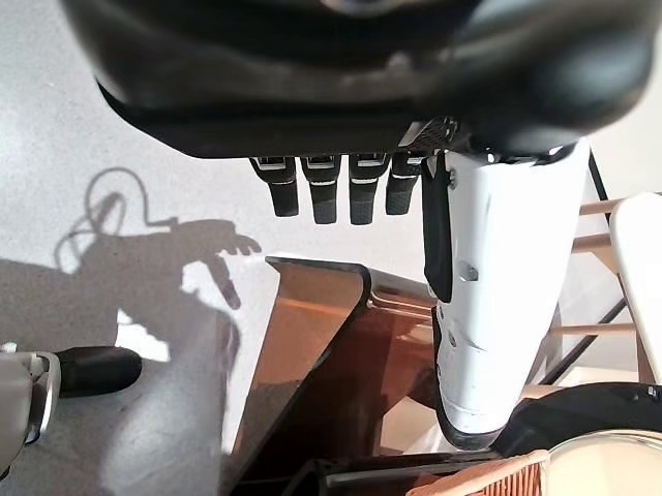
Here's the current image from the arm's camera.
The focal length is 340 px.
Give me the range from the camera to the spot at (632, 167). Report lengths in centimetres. Looks like 121.4 cm.
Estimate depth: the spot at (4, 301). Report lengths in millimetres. Close to 385 mm.
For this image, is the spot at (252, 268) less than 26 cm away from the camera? nope
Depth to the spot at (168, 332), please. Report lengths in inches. Estimated at 18.3 in.
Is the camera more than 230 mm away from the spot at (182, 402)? yep
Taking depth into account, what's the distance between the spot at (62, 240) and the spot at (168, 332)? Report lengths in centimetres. Somewhere around 17.4 cm.
